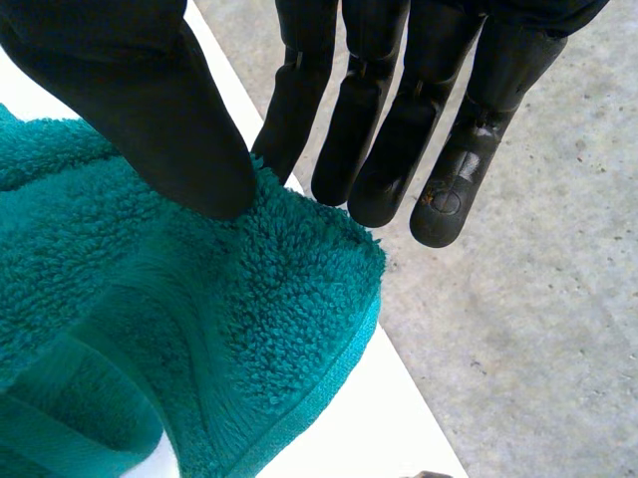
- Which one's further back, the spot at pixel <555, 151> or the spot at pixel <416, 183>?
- The spot at pixel <416, 183>.
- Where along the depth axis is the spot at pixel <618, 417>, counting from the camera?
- 541 mm.
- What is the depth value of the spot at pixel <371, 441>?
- 452 mm.
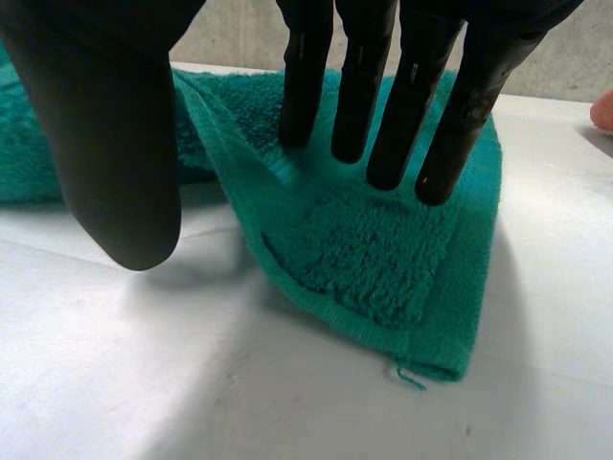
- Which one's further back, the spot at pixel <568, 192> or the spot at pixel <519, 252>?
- The spot at pixel <568, 192>.
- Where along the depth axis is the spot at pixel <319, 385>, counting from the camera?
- 84 mm.
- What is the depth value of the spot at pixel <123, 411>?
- 76 mm.
